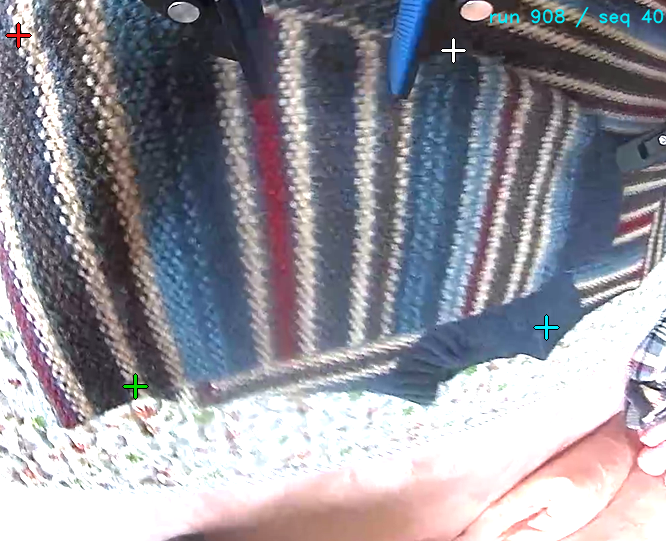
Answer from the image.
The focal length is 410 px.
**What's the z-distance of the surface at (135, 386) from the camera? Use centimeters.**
15.9

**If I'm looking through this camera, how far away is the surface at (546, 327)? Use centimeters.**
30.3

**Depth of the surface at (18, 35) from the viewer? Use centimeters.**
8.0

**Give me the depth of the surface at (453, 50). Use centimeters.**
14.6

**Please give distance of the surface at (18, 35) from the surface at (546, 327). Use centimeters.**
36.5

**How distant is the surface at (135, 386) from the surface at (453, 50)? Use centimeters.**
19.4

